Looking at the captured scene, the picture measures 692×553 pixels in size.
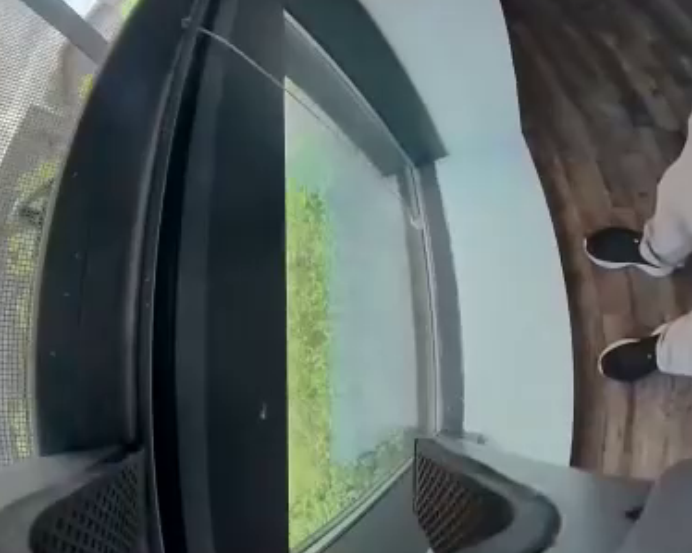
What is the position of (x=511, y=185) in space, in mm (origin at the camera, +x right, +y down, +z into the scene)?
(492, -271, 793)

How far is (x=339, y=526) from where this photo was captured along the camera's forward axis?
0.30 m

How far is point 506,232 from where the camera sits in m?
0.78

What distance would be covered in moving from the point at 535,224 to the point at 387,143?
46.7cm

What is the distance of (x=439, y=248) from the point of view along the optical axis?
883mm

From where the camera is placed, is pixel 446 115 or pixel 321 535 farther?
pixel 446 115

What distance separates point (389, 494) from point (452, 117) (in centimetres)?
91.2

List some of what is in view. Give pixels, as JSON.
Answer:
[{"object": "bar", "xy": [221, 298]}]

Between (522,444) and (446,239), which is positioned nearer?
(522,444)

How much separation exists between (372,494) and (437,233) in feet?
2.44

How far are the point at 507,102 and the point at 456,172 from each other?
265 mm

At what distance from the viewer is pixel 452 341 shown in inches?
31.80

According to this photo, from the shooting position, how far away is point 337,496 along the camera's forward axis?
342mm

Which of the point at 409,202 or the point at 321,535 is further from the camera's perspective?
the point at 409,202

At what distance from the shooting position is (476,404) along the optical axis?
729 millimetres

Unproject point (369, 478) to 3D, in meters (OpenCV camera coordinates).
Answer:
(0.054, 0.351, 0.424)

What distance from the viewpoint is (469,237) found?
2.761ft

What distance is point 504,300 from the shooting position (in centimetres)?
75.5
